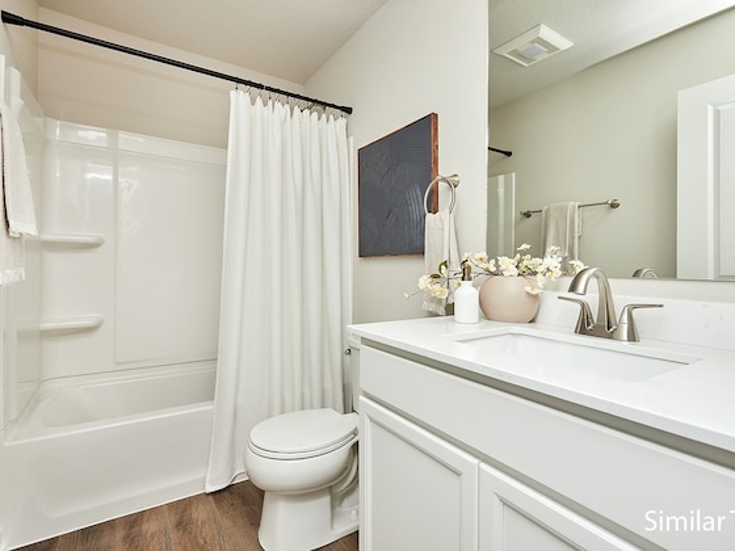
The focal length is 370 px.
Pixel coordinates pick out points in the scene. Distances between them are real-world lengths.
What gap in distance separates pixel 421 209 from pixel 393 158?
0.37 meters

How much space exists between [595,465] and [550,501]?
0.12 metres

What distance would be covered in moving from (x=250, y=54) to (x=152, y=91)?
0.66 meters

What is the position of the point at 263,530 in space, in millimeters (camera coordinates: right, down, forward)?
(-410, 1005, 1474)

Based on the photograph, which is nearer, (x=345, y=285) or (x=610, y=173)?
(x=610, y=173)

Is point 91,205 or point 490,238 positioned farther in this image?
point 91,205

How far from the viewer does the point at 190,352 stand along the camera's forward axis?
237cm

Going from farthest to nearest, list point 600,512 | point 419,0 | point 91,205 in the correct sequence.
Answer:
point 91,205 → point 419,0 → point 600,512

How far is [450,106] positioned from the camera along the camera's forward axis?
155 cm

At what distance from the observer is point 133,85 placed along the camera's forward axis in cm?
235

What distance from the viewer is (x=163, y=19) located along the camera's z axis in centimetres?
212

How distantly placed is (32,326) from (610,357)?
94.7 inches

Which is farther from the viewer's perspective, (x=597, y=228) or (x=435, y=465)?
(x=597, y=228)

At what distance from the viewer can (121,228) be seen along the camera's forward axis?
2.18 m

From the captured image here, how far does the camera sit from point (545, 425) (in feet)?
2.07

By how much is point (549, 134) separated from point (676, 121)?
359mm

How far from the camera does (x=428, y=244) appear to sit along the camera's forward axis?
1.54 meters

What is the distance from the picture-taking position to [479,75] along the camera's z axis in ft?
4.65

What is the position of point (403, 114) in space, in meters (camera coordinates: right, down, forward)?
(0.18, -0.79, 1.83)

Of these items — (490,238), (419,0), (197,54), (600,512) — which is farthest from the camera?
(197,54)

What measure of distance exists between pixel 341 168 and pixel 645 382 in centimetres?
185

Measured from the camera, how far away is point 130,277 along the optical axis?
2.20m

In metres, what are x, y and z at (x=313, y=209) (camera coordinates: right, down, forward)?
(-0.30, -0.37, 2.09)
